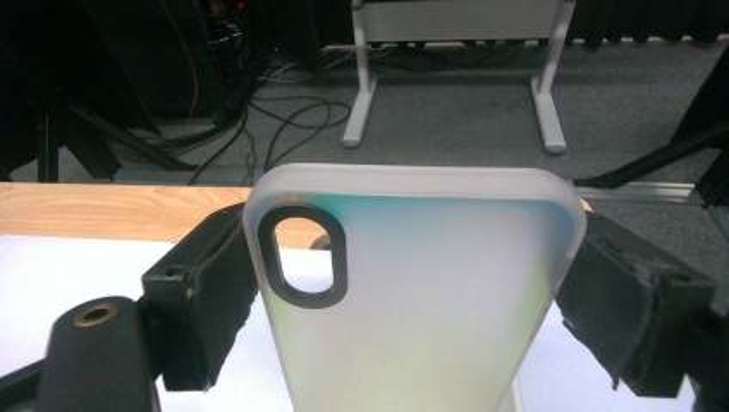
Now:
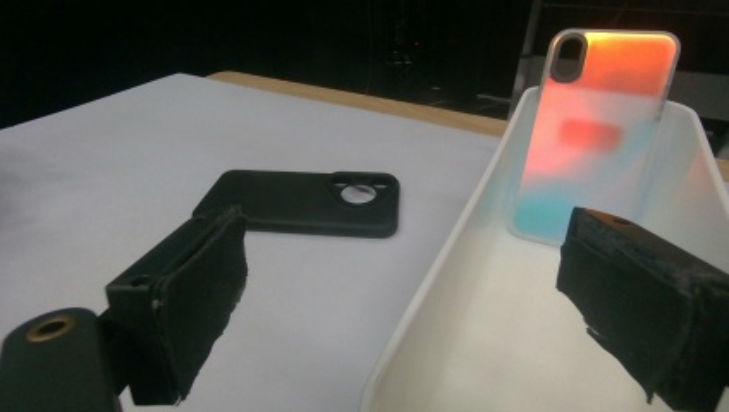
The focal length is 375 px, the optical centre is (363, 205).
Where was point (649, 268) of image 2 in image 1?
on the gripper
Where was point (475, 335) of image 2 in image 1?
out of view
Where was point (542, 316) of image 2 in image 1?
out of view
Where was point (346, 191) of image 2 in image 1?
out of view
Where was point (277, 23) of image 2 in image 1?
[39, 29]
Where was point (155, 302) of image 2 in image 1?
on the gripper
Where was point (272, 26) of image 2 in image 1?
[33, 34]
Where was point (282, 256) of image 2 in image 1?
out of view
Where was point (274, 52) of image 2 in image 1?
[54, 67]
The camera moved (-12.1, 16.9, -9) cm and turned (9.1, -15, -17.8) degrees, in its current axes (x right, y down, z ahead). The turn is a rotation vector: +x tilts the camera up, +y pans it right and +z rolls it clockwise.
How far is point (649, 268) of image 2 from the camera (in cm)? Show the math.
Match in image 1: it moves with the camera, so can't triangulate
Depth by eye ≈ 6.9 cm
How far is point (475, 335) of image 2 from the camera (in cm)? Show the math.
Match in image 1: out of view, so can't triangulate
Depth by eye ≈ 21.0 cm
